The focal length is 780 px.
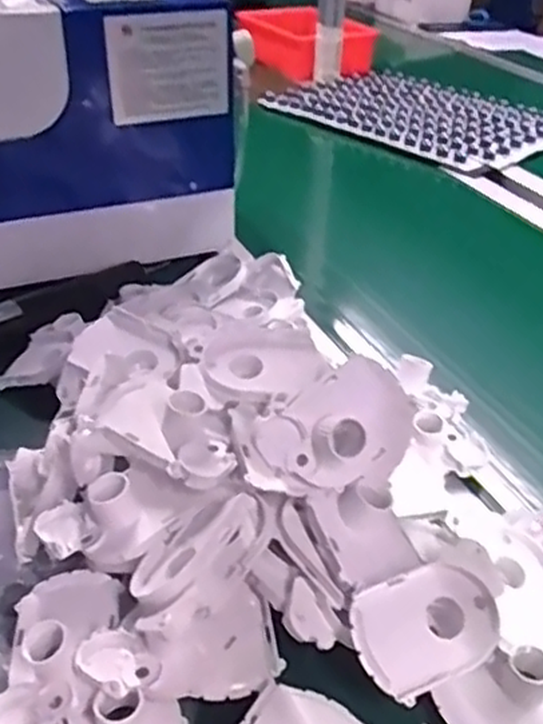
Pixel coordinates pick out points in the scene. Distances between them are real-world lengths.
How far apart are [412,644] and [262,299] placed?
0.413 metres

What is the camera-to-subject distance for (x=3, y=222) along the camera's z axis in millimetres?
775

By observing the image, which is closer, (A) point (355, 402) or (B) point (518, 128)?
(A) point (355, 402)

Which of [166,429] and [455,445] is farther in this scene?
[455,445]

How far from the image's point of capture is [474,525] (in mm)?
517

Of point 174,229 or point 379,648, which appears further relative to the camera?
point 174,229

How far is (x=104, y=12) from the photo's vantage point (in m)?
0.682

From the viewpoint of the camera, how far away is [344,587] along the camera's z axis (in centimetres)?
45.4

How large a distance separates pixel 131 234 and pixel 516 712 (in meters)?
0.599

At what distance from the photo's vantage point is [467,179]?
43.83 inches

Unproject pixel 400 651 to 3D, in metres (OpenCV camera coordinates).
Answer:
(0.074, 0.167, 0.442)

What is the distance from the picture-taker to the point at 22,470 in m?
0.511

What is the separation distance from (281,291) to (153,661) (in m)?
0.434

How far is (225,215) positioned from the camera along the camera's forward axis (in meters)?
0.872

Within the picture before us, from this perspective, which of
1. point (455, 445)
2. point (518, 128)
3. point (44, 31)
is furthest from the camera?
point (518, 128)

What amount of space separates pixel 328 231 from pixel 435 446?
102.2 cm

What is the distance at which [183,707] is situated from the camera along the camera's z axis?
433 mm

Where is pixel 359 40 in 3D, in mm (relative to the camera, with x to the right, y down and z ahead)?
(160, -585, 1440)

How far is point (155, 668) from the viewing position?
43.7cm

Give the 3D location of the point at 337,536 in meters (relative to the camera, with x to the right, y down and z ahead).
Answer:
(0.041, 0.108, 0.479)

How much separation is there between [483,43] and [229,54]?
1.225 m

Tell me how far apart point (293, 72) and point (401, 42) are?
1.916ft

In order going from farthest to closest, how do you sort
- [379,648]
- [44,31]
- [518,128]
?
[518,128], [44,31], [379,648]
